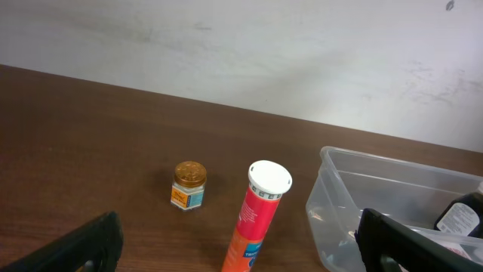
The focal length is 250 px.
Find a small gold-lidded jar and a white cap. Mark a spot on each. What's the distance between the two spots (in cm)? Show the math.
Small gold-lidded jar: at (190, 171), depth ~ 30.2 cm
White cap: at (270, 177), depth ~ 18.1 cm
Offset in the image plane ~ 8.5 cm
Depth offset = 30.2 - 18.1 = 12.1 cm
Distance = sqrt(offset in the image plane**2 + depth offset**2) = sqrt(8.5**2 + 12.1**2) = 14.8 cm
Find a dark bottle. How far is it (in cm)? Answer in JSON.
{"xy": [460, 220], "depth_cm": 34.2}
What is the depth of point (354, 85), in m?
0.628
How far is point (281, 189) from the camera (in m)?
0.174
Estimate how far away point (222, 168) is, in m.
0.410
